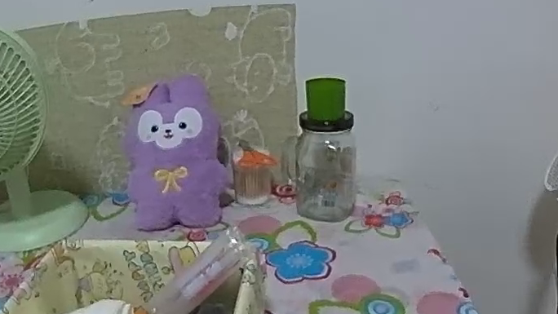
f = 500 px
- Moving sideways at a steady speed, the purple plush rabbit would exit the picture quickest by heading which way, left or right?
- left
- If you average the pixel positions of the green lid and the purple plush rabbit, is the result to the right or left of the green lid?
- left
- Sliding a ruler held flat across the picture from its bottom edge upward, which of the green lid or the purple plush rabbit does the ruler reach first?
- the purple plush rabbit
